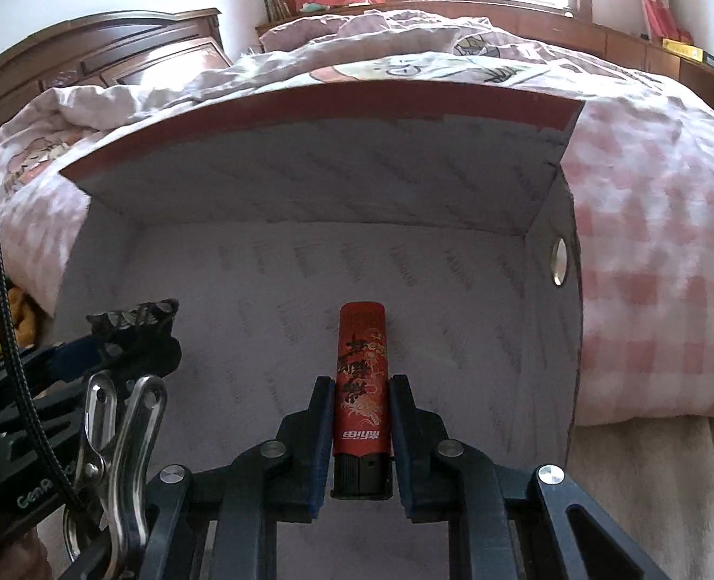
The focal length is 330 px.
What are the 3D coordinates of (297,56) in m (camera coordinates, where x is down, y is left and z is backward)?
(-0.324, 0.084, -0.371)

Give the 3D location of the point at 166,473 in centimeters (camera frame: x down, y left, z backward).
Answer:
(4.4, 4.7, -6.1)

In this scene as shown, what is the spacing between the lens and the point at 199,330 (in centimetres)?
17.6

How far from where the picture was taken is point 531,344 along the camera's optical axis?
127mm

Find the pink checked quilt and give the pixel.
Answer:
[675,284]

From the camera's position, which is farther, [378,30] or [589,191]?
[378,30]

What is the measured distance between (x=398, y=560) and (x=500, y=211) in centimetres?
16.4

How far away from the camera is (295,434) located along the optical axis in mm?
85

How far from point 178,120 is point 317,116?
0.06 meters

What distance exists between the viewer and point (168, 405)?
16.5 centimetres

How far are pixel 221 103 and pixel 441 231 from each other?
0.383ft

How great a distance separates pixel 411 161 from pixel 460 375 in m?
0.09

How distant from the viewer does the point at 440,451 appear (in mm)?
74

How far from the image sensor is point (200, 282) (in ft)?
0.61

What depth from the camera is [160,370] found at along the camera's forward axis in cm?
13.5

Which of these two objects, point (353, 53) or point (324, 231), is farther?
point (353, 53)

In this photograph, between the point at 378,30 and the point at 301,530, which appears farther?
the point at 378,30

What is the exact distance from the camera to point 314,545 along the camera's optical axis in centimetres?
11.9

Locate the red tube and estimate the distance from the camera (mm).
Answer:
[362,376], 116 mm
